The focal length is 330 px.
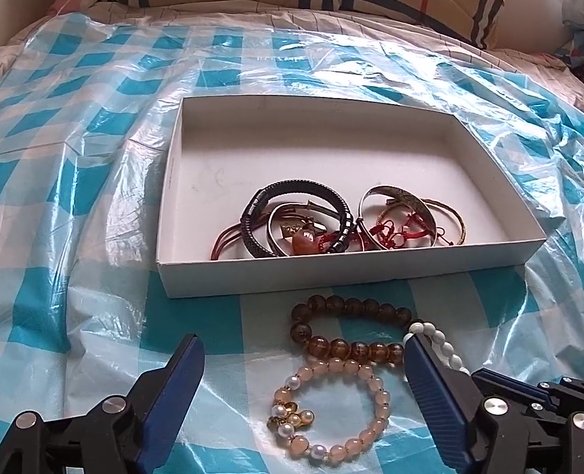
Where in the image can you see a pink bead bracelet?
[358, 436]

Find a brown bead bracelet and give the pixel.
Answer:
[348, 328]

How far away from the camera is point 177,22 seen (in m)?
0.612

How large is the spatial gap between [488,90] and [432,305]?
0.557 meters

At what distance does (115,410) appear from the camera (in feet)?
0.222

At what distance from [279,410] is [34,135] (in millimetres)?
336

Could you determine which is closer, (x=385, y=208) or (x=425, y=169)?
(x=385, y=208)

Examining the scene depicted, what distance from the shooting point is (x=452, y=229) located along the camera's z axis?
0.838 feet

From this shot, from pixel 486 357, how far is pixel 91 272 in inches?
10.10

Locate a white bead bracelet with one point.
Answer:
[439, 349]

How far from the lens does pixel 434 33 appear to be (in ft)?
2.235

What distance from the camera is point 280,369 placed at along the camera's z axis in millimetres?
163

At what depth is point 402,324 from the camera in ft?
0.637

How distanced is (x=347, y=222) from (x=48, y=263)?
206 millimetres

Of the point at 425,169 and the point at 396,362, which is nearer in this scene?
the point at 396,362

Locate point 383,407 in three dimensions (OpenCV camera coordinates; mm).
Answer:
(47, 87, 151)

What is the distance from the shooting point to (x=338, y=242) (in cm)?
20.7

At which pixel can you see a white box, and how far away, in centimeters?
(482, 255), 21.4 centimeters

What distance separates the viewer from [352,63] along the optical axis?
20.12 inches

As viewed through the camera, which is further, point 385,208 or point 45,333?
point 385,208

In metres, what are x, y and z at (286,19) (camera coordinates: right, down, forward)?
(-0.017, -0.507, 0.653)
